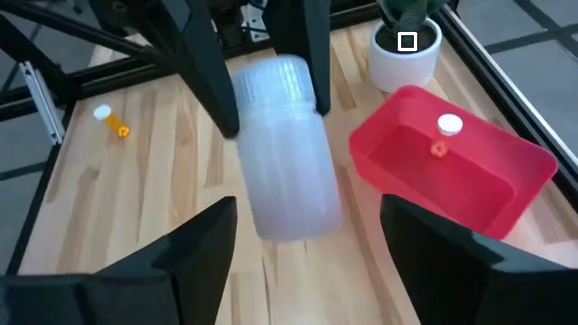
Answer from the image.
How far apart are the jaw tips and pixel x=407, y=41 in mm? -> around 397 millimetres
